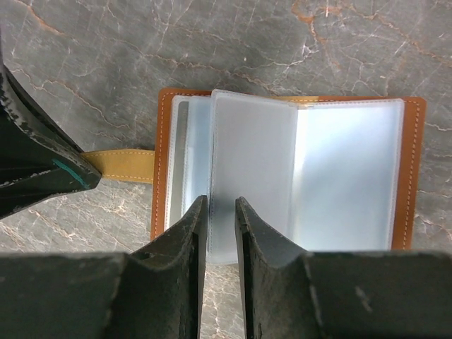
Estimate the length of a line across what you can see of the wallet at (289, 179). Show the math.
True span ≈ 15.9 cm
Opposite edges: (153, 174), (416, 184)
Span in pixels = √((416 - 153)² + (184 - 174)²) = 263 px
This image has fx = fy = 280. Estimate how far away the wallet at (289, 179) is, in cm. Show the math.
Distance = focal length · true span / span in pixels = 280 · 15.9 / 263 = 16.9 cm
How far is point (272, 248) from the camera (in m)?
0.080
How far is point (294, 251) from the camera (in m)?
0.077
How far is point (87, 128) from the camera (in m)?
0.196
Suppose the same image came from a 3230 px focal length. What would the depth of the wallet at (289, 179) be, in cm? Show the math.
Distance = focal length · true span / span in pixels = 3230 · 15.9 / 263 = 195.3 cm
